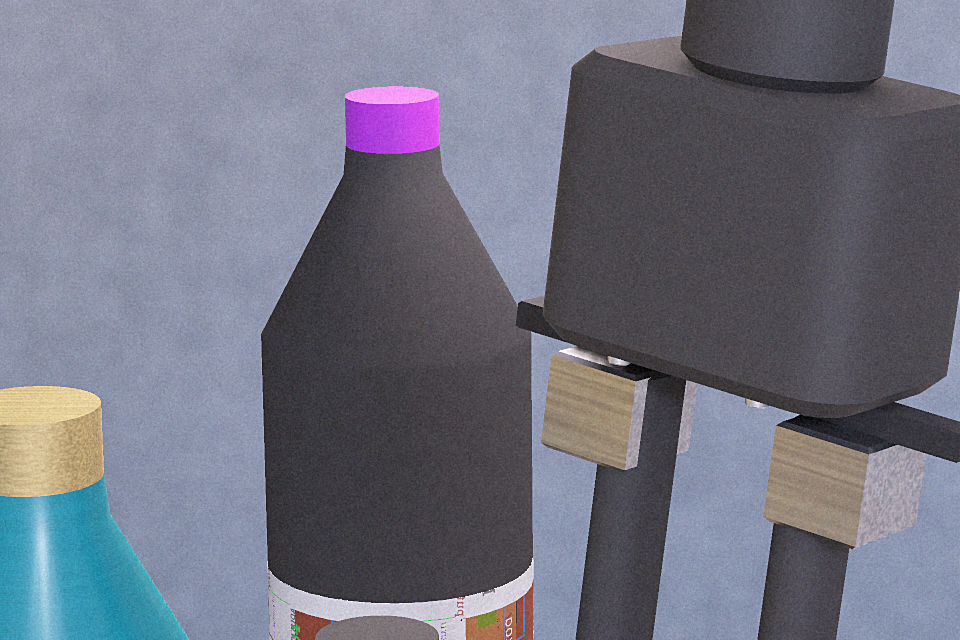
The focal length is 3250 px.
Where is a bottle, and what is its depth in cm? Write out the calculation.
Pixel: (397, 403)
Edge pixels: (262, 365), (530, 362)
Size in pixels = sqrt((530 - 262)^2 + (365 - 362)^2) = 268 px
Physical size ≈ 8.6 cm
Depth = focal length * physical size / size in pixels = 3250 * 8.6 / 268 = 104.3 cm
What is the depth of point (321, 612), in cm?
104.4
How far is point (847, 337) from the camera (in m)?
0.63
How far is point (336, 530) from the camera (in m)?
1.03
